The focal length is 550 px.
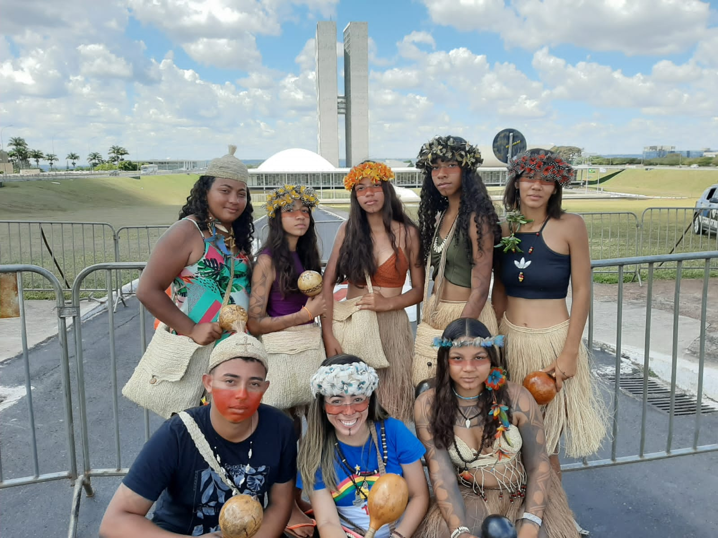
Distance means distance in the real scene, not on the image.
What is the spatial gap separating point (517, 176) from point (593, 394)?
1.35m

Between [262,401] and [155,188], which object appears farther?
[155,188]

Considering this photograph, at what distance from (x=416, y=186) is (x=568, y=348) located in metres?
62.5

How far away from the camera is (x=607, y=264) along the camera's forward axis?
3420mm

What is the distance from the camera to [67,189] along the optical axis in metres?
42.5

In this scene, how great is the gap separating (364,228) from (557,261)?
1.07m

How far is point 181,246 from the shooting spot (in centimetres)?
269

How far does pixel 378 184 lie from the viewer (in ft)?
10.1

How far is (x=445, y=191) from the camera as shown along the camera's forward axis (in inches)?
120

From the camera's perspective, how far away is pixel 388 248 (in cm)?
315

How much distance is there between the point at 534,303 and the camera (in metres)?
2.98

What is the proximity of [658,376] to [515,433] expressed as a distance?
3522mm

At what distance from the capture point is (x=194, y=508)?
232 centimetres

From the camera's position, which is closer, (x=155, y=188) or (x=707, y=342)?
(x=707, y=342)

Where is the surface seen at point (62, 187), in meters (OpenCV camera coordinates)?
(-23.59, -6.52, 43.38)

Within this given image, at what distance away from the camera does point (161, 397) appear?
2.75 meters

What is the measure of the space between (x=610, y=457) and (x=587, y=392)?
113 cm

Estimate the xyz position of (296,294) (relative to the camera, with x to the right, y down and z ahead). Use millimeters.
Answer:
(-344, 140, 3014)

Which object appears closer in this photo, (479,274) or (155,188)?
(479,274)

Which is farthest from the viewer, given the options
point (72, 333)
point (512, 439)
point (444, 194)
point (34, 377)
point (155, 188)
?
point (155, 188)

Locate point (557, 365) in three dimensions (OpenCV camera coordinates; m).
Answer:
(1.07, 0.52, 2.93)

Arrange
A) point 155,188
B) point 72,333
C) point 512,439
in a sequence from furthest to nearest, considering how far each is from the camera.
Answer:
point 155,188
point 72,333
point 512,439

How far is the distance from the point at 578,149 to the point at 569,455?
175 cm
